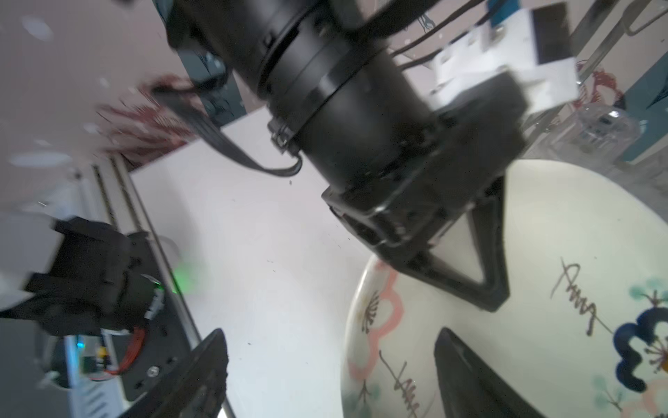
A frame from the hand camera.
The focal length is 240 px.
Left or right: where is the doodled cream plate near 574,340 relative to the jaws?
right
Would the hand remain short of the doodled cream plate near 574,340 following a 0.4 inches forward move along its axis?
yes
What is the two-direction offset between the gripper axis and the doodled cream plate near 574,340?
right: 5.3 inches, down: 1.3 inches
